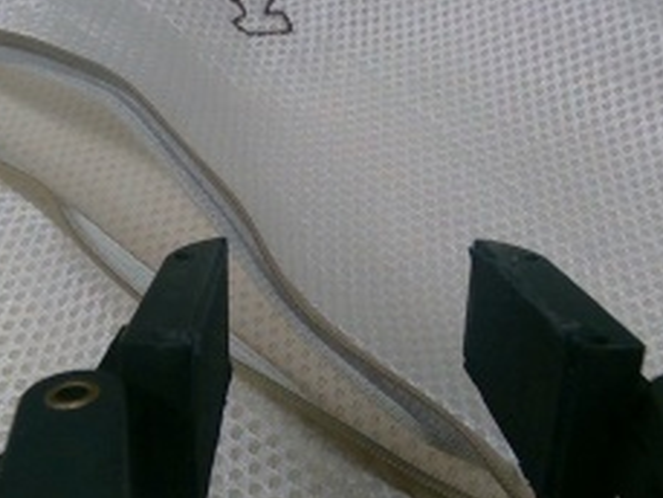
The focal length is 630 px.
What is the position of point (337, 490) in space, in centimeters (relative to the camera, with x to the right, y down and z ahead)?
(0.1, 5.1, 13.2)

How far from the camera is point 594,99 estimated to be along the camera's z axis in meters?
0.198

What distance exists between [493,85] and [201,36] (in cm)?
9.5

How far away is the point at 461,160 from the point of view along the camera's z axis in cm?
18.6

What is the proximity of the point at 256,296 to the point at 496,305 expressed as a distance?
0.073 m

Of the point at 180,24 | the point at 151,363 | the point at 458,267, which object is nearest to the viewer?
the point at 151,363

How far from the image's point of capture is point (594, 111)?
0.196 m

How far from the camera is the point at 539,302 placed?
0.081m

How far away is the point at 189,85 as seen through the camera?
18.6cm

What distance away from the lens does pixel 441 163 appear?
0.609 feet

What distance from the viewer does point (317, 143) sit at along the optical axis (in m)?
0.188

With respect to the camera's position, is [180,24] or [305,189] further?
[180,24]

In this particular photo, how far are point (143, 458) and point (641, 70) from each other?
7.60 inches

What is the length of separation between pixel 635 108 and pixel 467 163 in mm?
57

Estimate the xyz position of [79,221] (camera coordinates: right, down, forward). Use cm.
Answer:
(-6.8, -0.7, 16.5)

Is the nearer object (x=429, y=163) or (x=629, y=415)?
(x=629, y=415)

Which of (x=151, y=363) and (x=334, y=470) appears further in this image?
(x=334, y=470)

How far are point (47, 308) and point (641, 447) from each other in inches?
5.15

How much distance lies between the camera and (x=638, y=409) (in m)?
0.071

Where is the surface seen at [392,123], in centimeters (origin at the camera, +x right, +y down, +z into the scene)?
(1.8, -3.8, 19.3)

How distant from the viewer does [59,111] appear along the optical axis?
18.3 cm

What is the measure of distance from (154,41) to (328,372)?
0.368ft

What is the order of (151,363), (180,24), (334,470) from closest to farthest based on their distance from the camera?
(151,363), (334,470), (180,24)
